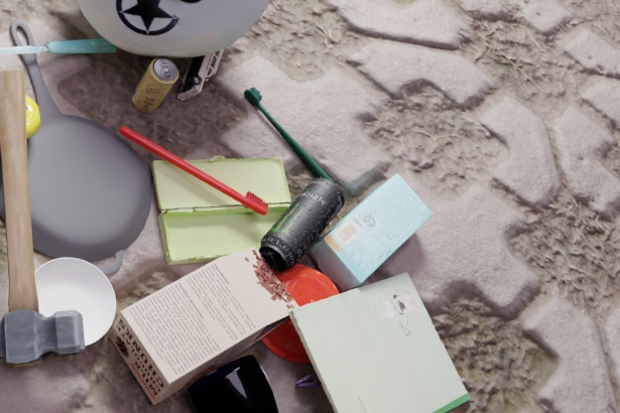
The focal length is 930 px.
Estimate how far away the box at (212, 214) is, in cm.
116.7
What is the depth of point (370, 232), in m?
1.191
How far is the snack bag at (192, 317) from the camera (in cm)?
105.7
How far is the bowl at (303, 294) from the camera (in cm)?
113.3
